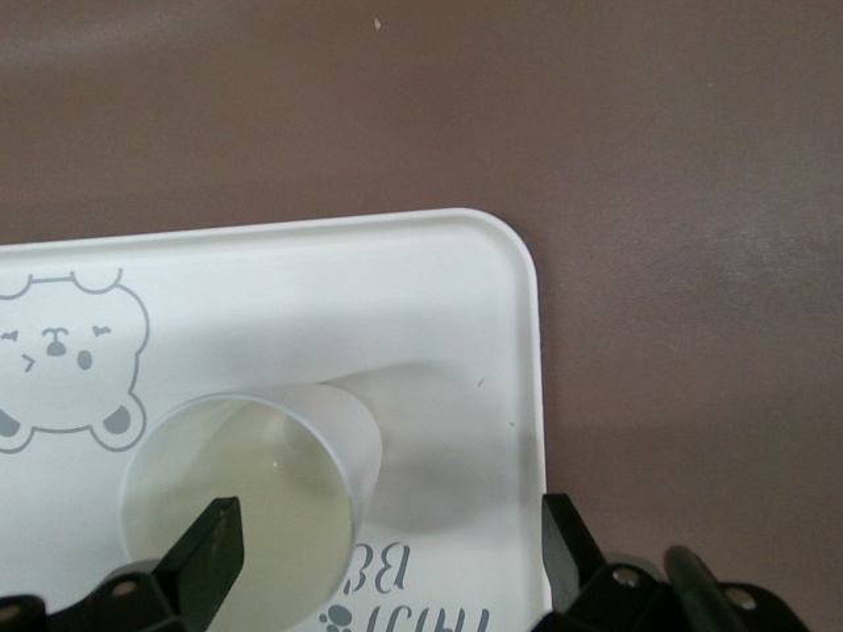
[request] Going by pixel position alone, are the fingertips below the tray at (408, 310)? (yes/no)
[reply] Yes.
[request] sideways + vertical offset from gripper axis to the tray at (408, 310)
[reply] Shift 0.5 cm right and 5.6 cm up.
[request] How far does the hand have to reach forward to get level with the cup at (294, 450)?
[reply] Roughly 7.2 cm.
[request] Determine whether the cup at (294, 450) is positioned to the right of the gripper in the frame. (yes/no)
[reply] no
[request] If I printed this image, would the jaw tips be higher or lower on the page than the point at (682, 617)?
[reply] The jaw tips are higher in the image.
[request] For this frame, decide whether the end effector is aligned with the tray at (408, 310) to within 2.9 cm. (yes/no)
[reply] no
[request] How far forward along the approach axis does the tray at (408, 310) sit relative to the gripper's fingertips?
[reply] I'd say 7.1 cm.
